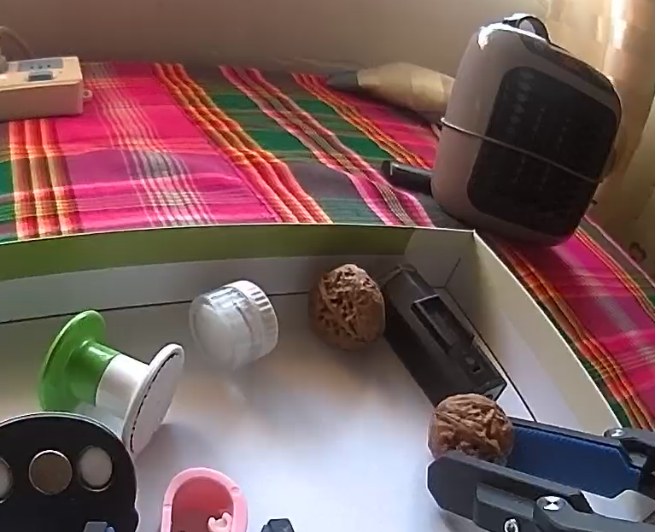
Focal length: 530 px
> Tell me which of the walnut at pixel (471,428) and the green-and-white spool at pixel (108,377) is more distant from the lens.
The walnut.
> Distance to the pitted nut at pixel (347,306) exceeds distance to the black disc at pixel (43,495) by how much, in centimeters?
~9.1 cm.
> Pick the farther one: the heater at pixel (523,150) or the small white jar at pixel (233,326).
The heater.
> Which has the larger depth value, the surface at (163,257) or the surface at (580,198)?
The surface at (580,198).
> For this photo, is the surface at (125,263) or the surface at (138,50) closer to the camera?
The surface at (125,263).
> Compute the norm of the vector from the heater at pixel (523,150) to the black disc at pixel (43,495). Use centimeters.
~30.0 cm.
> Report the depth value at the surface at (394,391). Use centimeters.
~19.4 cm.
